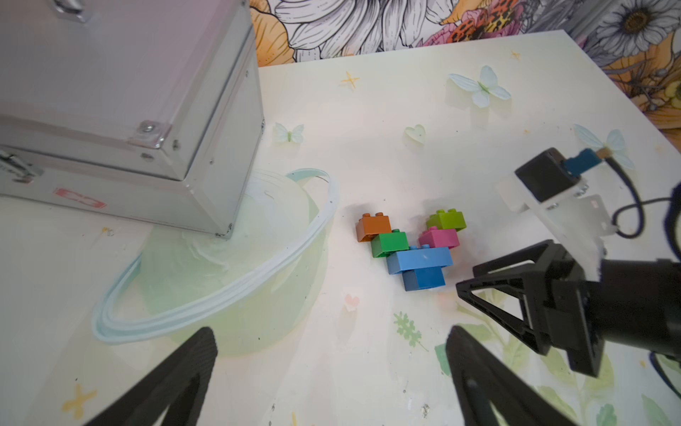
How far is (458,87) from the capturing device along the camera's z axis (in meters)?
0.436

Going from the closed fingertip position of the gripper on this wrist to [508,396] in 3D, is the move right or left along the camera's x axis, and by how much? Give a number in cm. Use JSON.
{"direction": "right", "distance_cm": 5.0}

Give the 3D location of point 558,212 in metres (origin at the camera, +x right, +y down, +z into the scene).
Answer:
(0.177, 0.005, 0.188)

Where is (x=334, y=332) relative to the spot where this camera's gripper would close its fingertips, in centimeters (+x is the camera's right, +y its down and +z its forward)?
(0.1, 7.6, 15.8)

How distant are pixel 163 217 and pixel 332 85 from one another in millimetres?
299

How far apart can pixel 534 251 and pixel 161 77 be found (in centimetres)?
33.7

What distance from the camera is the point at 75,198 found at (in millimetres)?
221

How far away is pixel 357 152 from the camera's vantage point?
348mm

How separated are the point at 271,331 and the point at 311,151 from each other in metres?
0.216

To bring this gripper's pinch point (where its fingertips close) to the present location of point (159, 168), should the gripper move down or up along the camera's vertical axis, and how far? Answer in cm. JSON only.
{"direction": "up", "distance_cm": 7.2}

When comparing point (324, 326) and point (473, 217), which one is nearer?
point (324, 326)

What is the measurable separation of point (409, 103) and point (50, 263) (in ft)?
1.621

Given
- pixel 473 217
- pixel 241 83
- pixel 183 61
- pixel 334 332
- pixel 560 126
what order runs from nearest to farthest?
pixel 183 61 < pixel 241 83 < pixel 334 332 < pixel 473 217 < pixel 560 126

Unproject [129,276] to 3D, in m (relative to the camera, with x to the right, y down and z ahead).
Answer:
(-0.209, 0.068, 0.245)

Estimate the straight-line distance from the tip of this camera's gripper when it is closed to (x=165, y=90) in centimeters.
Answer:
16.1

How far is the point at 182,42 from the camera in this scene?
16.0 cm

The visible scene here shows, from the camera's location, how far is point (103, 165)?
153mm

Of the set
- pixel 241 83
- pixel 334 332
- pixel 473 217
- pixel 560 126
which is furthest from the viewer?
pixel 560 126

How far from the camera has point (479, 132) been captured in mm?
401

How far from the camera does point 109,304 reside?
23.4 cm

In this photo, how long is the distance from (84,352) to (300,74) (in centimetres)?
40.6

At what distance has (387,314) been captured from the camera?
268 millimetres

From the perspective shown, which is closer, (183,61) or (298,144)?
(183,61)

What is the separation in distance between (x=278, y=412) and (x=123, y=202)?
0.227m

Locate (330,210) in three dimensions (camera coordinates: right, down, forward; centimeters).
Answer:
(-0.4, 0.5, 30.6)

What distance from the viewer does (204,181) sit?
0.182 metres

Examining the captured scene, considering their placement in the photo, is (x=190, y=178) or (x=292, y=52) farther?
(x=292, y=52)
